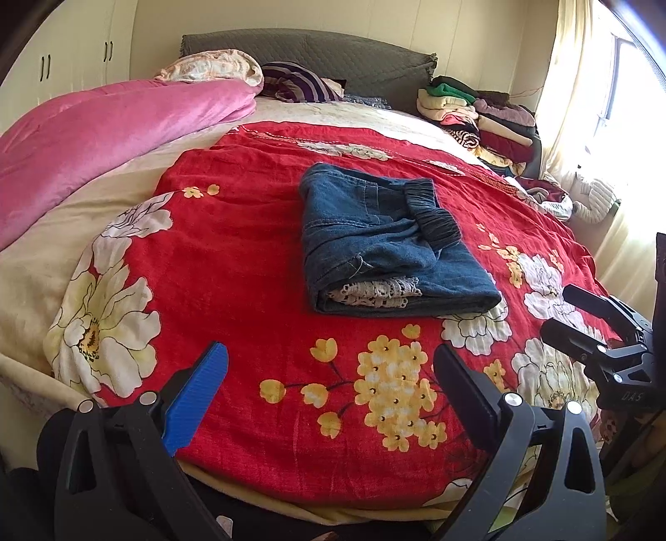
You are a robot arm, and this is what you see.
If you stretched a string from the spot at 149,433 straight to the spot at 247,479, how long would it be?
10.0 cm

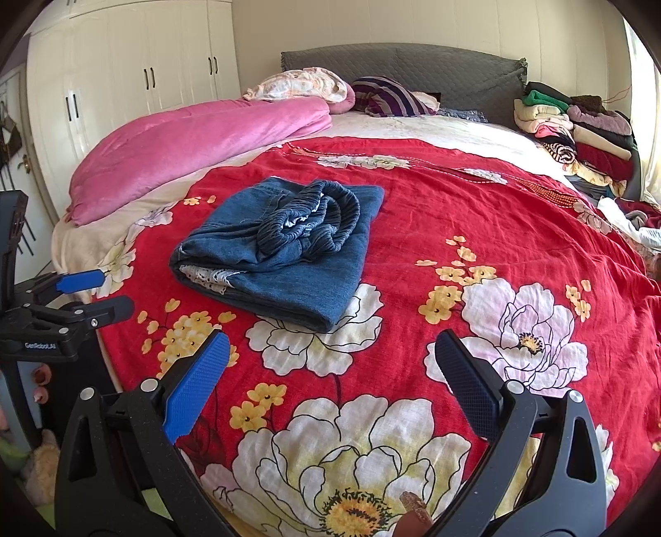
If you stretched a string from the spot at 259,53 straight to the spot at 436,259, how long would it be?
300.6 cm

